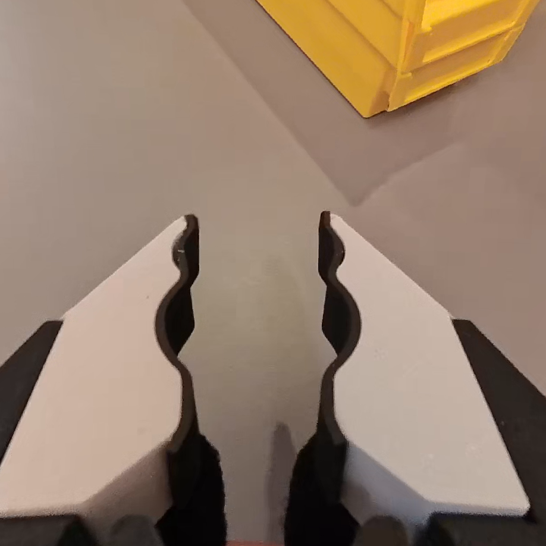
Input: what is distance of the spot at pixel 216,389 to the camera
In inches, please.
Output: approx. 9 in
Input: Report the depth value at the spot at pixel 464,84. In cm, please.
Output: approx. 33 cm
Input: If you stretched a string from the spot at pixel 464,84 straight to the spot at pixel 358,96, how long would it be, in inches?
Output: approx. 3 in
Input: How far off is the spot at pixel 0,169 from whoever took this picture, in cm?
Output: approx. 26 cm
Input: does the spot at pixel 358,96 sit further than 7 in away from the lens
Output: yes
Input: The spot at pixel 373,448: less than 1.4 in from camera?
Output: no
